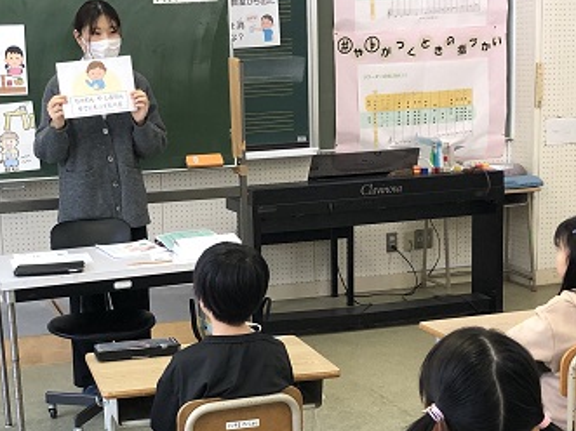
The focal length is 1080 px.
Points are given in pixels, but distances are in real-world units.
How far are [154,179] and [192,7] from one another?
0.98 m

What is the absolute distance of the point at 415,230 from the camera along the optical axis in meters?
7.09

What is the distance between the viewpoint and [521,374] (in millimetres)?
1623

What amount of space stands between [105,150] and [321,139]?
205 centimetres

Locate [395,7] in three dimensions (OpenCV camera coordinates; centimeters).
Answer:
(64, -124, 668)

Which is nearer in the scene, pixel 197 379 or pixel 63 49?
pixel 197 379

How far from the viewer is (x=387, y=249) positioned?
23.1 ft

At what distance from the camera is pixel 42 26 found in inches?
225

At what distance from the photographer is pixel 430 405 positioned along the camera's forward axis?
1.66 meters

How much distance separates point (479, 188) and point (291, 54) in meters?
1.33

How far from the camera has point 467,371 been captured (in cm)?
161

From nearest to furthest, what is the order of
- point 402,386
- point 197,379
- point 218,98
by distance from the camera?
point 197,379, point 402,386, point 218,98

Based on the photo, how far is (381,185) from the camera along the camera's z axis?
19.8 ft

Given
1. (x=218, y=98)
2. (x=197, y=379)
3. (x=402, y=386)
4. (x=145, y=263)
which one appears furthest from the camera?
(x=218, y=98)

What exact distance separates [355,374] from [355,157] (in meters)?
1.33

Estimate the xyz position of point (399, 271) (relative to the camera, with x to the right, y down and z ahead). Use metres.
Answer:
(0.72, 0.37, 7.08)

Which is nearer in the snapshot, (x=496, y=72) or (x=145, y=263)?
(x=145, y=263)

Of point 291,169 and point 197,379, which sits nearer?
point 197,379

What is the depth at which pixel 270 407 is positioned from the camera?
2.69 m

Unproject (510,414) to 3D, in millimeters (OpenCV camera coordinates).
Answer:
(326, 294, 1605)

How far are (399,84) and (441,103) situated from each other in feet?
1.06

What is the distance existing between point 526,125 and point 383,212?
4.88 feet

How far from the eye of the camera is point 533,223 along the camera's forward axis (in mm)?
7083
